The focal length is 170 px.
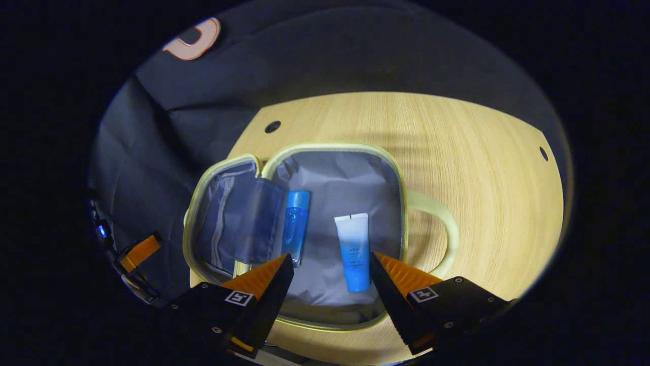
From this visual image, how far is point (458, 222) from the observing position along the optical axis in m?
0.198

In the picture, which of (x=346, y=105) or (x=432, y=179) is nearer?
(x=432, y=179)

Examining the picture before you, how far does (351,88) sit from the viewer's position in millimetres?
366

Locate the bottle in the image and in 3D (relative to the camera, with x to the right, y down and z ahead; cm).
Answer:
(294,226), at (-4.7, 6.7, 24.1)

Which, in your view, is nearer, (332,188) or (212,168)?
(332,188)

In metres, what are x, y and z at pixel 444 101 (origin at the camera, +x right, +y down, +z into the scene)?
(0.316, -0.262, 0.289)

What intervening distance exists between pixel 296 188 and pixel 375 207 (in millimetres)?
149

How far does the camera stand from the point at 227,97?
41.0 centimetres

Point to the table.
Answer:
(482, 178)

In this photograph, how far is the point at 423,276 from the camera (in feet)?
0.283

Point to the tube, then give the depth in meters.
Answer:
(353, 251), 0.192 meters

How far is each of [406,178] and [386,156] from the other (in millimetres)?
90

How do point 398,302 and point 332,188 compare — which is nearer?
point 398,302

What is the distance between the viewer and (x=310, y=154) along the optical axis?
0.889 feet

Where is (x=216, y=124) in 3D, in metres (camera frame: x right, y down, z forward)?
(-0.445, -0.291, 0.508)

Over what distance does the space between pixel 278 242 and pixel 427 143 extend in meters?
0.351

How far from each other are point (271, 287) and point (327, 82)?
47.7 cm

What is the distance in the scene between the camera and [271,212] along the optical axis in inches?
10.25

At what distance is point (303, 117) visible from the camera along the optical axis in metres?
0.421

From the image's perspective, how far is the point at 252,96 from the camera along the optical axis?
0.422 metres

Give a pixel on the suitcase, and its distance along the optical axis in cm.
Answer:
(228, 218), 29.3 cm
